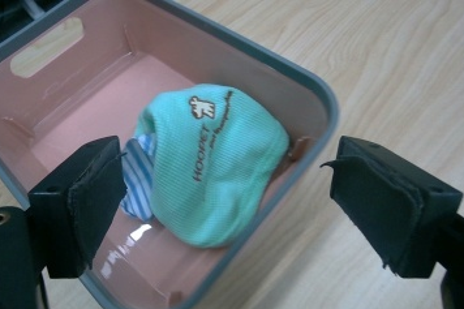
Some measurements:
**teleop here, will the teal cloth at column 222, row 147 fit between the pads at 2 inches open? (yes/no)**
no

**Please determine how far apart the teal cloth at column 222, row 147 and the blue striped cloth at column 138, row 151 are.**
2.8 inches

